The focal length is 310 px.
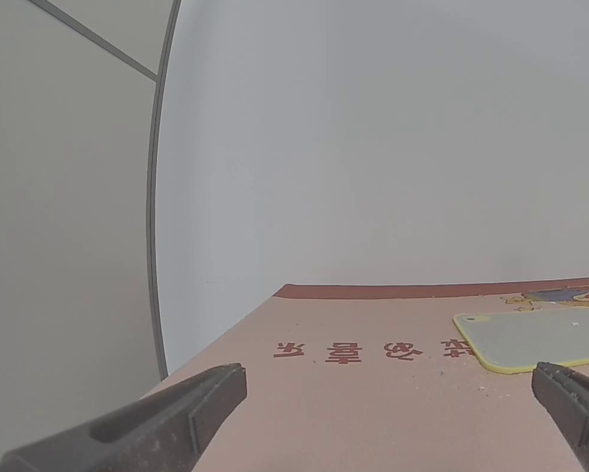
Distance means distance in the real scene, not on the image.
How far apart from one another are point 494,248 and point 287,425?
2.142ft

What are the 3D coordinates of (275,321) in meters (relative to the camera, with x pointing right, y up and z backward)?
(-0.033, -0.137, -0.502)

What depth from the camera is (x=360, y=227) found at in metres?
0.729

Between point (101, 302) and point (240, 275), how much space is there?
40.0 cm

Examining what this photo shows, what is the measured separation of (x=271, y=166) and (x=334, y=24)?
1.373 feet

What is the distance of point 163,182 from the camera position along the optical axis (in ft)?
2.818

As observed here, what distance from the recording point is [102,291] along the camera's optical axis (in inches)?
17.54

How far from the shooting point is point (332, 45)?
0.723 meters

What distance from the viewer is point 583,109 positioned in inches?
21.89

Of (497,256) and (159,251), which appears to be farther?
(159,251)

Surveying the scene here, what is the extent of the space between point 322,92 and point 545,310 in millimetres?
691

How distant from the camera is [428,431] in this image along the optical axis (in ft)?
0.657

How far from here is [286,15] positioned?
75.2 cm

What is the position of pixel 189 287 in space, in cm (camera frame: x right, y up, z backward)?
(-28.7, -13.7, -85.3)

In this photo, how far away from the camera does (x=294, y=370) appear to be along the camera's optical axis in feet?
1.087

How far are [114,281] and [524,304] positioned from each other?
702 millimetres

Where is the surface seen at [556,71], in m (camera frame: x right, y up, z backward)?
(0.680, 0.452, -0.570)

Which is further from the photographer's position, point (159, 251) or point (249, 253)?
point (159, 251)

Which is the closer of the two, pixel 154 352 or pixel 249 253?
pixel 154 352

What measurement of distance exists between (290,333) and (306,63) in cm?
65.6

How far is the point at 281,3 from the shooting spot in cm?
75.4
